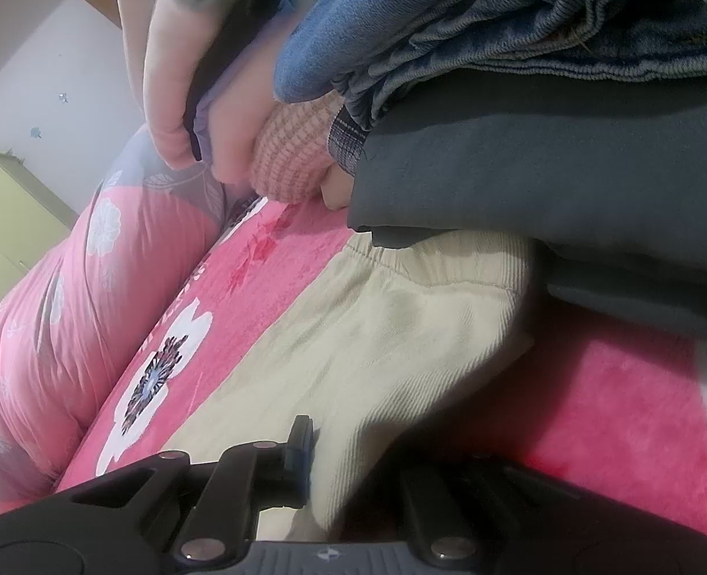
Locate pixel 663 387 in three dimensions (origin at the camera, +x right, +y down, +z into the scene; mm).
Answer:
(70, 20, 75)

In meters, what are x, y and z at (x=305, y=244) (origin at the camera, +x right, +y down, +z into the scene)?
(-0.040, -0.036, 0.356)

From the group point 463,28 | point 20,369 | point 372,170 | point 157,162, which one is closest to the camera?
point 463,28

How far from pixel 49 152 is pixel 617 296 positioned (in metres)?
2.723

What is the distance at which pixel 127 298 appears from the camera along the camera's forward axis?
0.606m

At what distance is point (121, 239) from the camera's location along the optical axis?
2.003 feet

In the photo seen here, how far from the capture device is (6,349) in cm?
53.9

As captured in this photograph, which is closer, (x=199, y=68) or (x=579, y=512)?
(x=579, y=512)

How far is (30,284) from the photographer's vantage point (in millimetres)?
642

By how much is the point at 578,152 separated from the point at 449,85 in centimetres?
5.2

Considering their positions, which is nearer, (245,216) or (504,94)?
(504,94)

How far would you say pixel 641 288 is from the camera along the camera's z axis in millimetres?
65

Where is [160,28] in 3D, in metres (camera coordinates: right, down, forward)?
(-0.102, -0.145, 0.187)

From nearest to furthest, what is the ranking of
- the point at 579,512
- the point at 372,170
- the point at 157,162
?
the point at 579,512
the point at 372,170
the point at 157,162

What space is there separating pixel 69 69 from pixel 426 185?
2761 mm

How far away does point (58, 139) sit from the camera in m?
1.951

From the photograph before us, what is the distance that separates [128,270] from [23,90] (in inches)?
91.45

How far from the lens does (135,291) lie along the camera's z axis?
2.017 ft

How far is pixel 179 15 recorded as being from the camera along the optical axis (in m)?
0.172

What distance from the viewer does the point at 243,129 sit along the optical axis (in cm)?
31.4

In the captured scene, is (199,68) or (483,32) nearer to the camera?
(483,32)

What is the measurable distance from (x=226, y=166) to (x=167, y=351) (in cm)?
23.7

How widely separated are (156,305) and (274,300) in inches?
16.48
